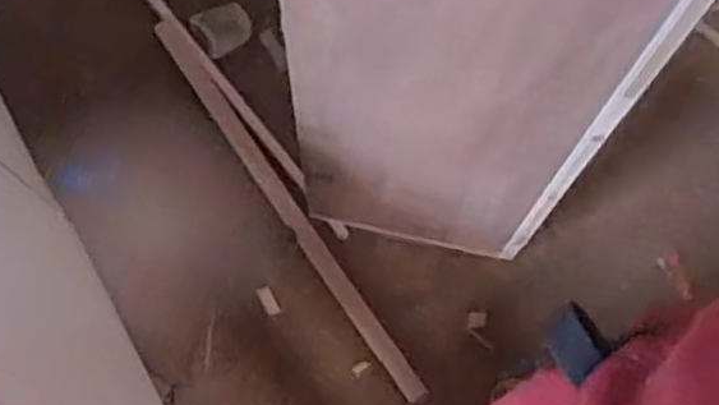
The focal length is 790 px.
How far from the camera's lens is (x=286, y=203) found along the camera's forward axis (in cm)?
162.5

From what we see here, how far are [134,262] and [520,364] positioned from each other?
0.781 m

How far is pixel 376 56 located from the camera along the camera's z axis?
0.896 m

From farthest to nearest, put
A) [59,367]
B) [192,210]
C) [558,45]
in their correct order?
[192,210] > [59,367] > [558,45]

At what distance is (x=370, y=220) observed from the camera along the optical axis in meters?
1.602

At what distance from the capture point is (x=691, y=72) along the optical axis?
5.675ft

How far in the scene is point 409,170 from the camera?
3.892 ft

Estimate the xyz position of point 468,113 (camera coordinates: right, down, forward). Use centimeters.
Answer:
(12.6, -10.5, 95.0)

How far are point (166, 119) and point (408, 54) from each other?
92.0 centimetres

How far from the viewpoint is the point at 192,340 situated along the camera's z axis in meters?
1.512

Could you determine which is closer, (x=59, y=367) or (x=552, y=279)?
(x=59, y=367)

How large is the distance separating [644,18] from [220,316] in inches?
40.64

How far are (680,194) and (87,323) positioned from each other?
3.930 ft

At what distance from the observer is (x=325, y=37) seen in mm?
885

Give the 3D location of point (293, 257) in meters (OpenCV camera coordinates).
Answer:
(-0.135, 0.111, 1.600)

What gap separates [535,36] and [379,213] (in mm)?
839

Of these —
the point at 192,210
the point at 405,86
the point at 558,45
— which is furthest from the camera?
the point at 192,210

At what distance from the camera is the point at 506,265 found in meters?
1.625

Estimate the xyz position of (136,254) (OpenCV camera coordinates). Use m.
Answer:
(-0.440, 0.103, 1.533)

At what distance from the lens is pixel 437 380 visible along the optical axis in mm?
1565

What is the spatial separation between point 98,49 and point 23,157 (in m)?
0.328

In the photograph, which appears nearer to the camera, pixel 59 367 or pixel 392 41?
pixel 392 41

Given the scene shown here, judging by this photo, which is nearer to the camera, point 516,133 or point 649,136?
point 516,133
